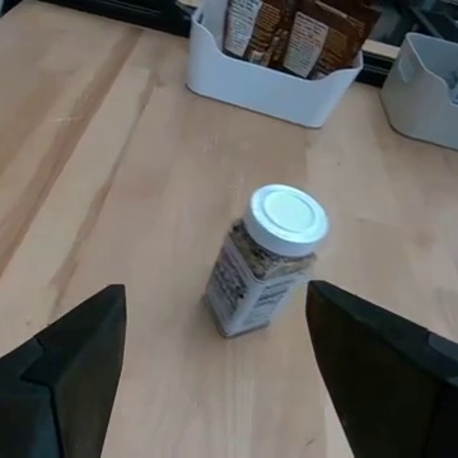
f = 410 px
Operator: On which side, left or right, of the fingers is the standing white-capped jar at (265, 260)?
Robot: right
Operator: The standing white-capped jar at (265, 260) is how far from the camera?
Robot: 23.1 cm
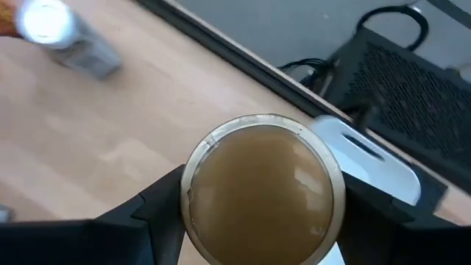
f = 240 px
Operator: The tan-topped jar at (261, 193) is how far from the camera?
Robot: 8.0 cm
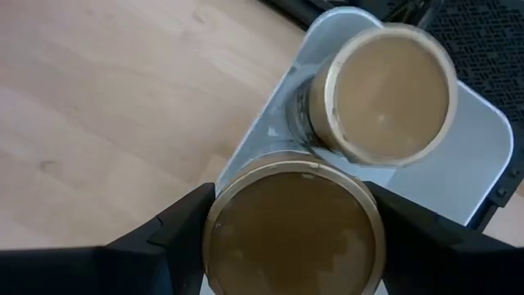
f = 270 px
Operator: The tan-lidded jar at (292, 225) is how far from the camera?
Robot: 7.7 cm
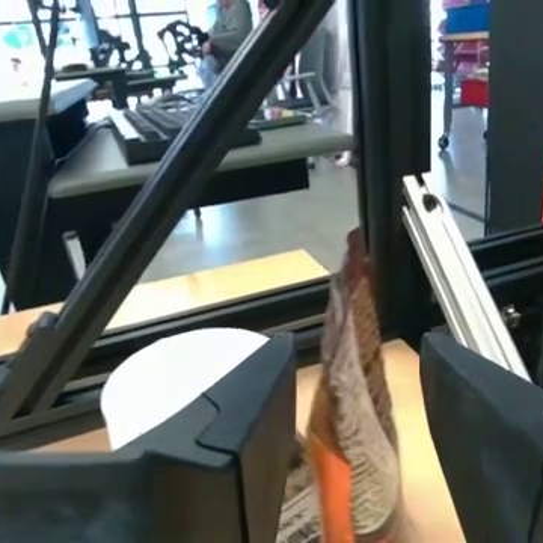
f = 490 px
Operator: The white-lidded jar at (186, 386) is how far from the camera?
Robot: 11.7 cm
